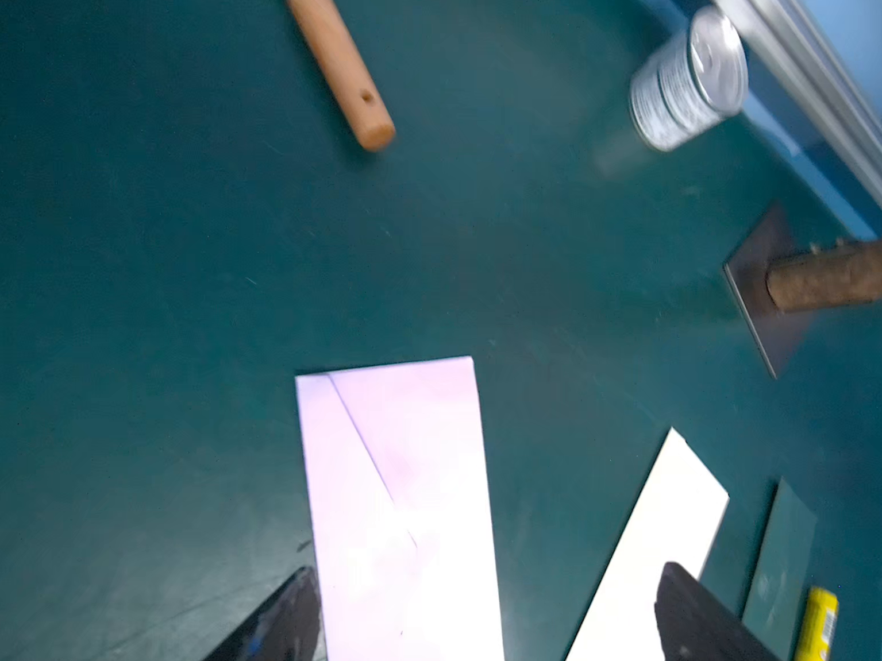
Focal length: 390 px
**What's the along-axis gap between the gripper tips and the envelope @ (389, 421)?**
13.0cm more.

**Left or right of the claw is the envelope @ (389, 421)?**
Left, I think.

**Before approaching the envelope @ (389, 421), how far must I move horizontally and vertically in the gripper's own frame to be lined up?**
You'd move 6.2cm left and 5.8cm down.

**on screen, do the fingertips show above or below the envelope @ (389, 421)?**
The fingertips appear below the envelope @ (389, 421) in the 2D image.

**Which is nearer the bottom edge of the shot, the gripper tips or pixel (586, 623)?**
Pixel (586, 623) is closer to the bottom edge than the gripper tips.

